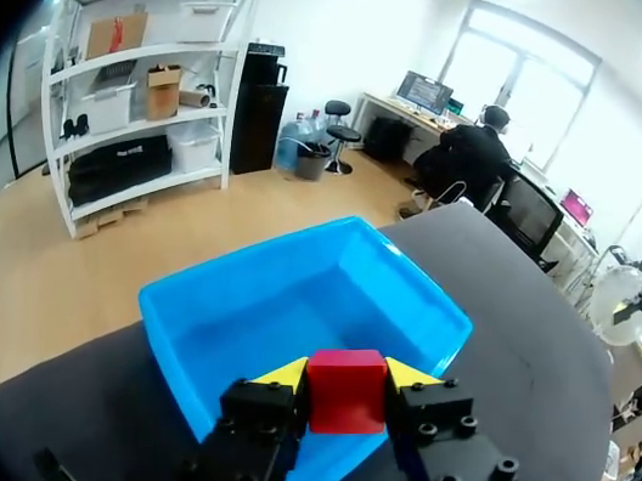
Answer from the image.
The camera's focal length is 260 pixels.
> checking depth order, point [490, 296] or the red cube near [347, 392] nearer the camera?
red cube near [347, 392]
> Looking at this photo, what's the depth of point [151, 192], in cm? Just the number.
144.4
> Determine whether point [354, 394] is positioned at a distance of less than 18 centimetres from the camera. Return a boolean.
true
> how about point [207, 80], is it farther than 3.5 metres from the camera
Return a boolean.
false
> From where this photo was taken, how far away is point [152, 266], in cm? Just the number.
105.3
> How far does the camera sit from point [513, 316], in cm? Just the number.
32.2
